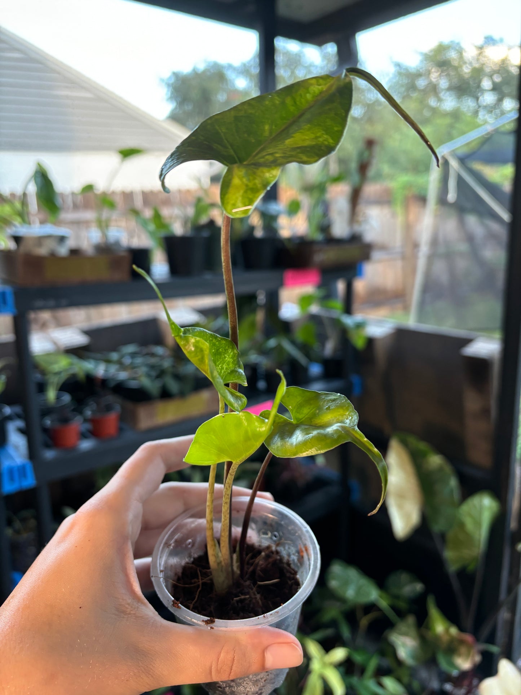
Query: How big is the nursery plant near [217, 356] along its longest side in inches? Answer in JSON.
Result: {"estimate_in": 8.9}
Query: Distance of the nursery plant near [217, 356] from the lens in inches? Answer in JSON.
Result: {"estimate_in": 11.9}
